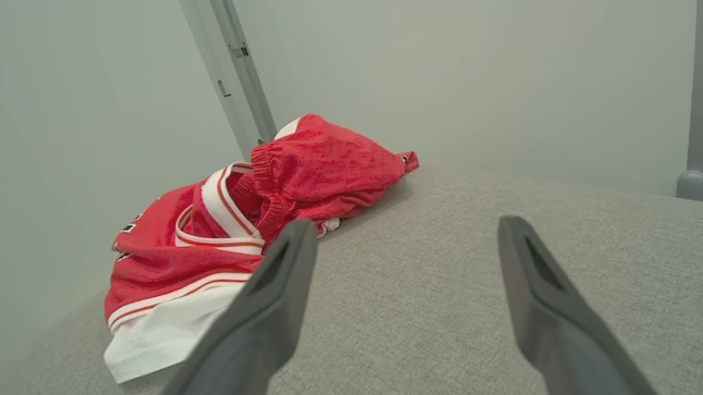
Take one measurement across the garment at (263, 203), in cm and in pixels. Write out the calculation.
Physical span ≈ 27.6 cm
Opposite edges: (109, 328), (353, 131)
Apparent span = √((353 - 109)² + (328 - 131)²) = 314 px
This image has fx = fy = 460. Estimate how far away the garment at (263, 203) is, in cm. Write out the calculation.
Depth = focal length · physical span / apparent span = 460 · 27.6 / 314 = 40.4 cm
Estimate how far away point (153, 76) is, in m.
0.851
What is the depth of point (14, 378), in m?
0.393
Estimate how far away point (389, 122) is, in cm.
100.4
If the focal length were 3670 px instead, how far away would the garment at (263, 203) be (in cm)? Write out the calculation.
Depth = focal length · physical span / apparent span = 3670 · 27.6 / 314 = 322.6 cm
